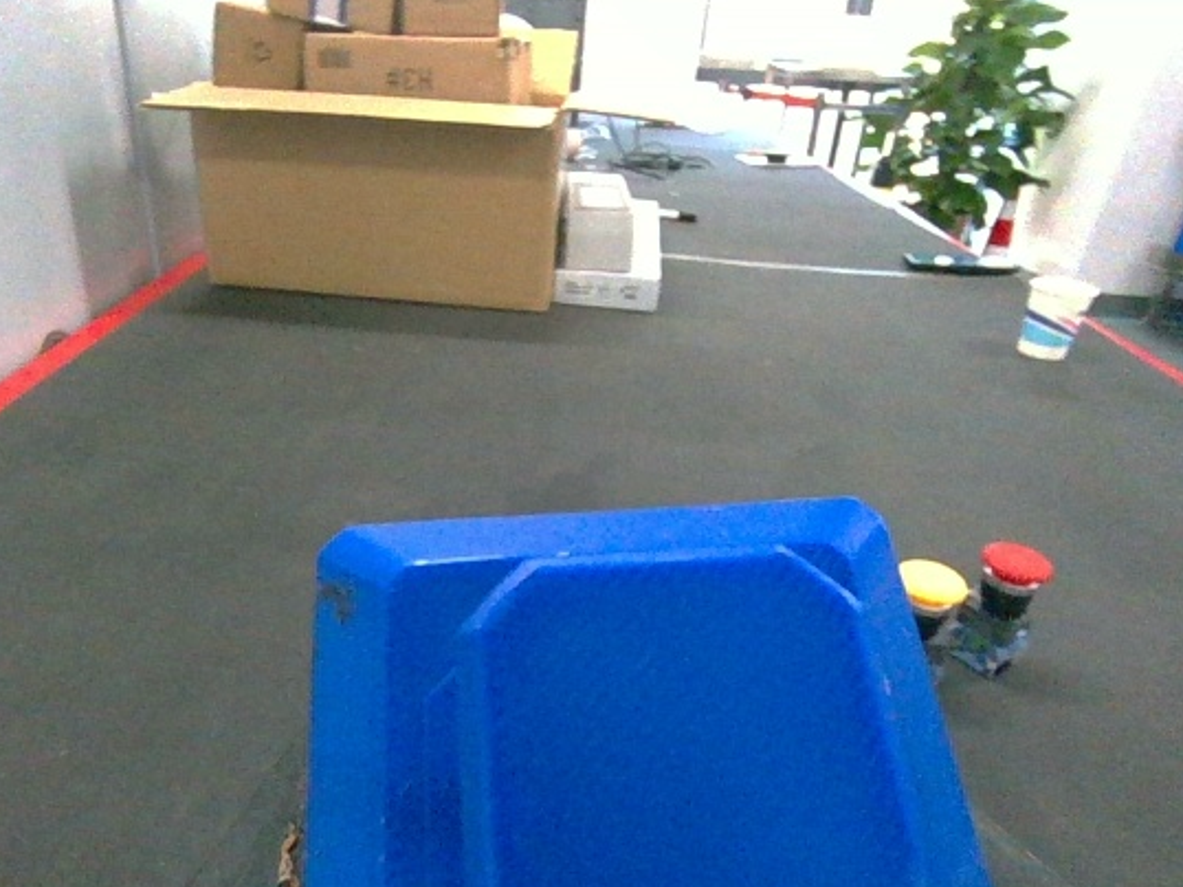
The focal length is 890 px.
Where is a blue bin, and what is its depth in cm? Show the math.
Pixel: (636, 767)
Edges: (313, 759), (951, 759)
Apparent size = 951 - 313 = 638 px
Physical size ≈ 4.9 cm
Depth = focal length * physical size / apparent size = 890 * 4.9 / 638 = 6.8 cm
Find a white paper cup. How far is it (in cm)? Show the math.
Pixel: (1060, 298)
Edges: (1050, 359), (1066, 276)
Apparent size = sqrt((1066 - 1050)^2 + (359 - 276)^2) = 85 px
Physical size ≈ 10.0 cm
Depth = focal length * physical size / apparent size = 890 * 10.0 / 85 = 104.7 cm
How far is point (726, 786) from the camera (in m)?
0.065
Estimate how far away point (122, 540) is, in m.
0.658
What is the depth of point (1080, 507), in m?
0.774
